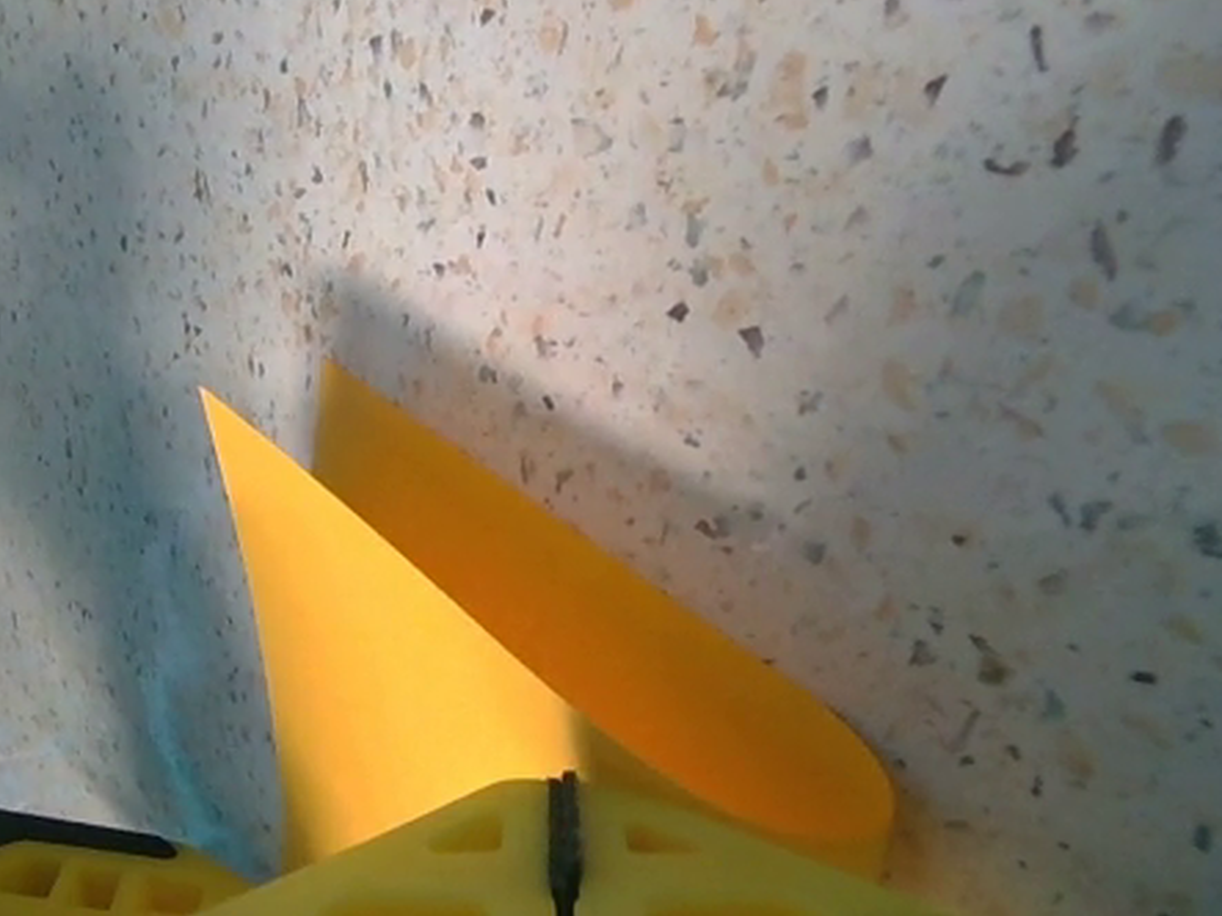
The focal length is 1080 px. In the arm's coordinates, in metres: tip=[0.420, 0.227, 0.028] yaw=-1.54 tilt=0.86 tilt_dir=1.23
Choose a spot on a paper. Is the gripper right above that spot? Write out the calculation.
Paper: pixel (395, 646)
Spot straight below the gripper: (668, 784)
Offset right in the picture ≈ -0.038 m
Offset up in the picture ≈ 0.005 m
Picture right, in the arm's axes = (cos(yaw), sin(yaw)) = (cos(-1.54), sin(-1.54)) = (0.031, -1.000)
Picture up, in the arm's axes = (-sin(yaw), cos(yaw)) = (1.000, 0.031)
Move = offset right × picture right + offset up × picture up = -0.038 × (0.031, -1.000) + 0.005 × (1.000, 0.031) = (0.004, 0.038) m
New position = tip + move = (0.420, 0.227) + (0.004, 0.038) = (0.424, 0.265) m
Distance to move = √(0.004² + 0.038²) = 0.038 m
Lined up (within 0.02 m)? 0.038 ≥ 0.02, so no
